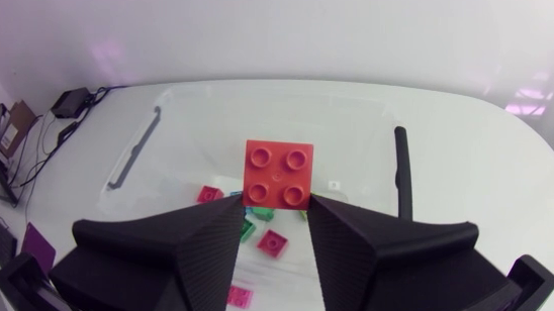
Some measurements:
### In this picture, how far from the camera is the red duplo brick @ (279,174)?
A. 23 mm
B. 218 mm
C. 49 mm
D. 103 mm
D

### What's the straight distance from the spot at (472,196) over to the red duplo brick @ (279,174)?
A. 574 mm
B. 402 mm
B

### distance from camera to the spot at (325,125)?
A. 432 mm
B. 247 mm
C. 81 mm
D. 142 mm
B

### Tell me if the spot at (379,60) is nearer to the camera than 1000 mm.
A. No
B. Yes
B

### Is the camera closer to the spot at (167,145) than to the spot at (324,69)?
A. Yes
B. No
A

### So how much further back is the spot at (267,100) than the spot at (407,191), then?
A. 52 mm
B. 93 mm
B

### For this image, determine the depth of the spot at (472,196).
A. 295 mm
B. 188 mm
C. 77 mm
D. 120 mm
A

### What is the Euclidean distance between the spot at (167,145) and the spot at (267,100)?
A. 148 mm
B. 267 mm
A

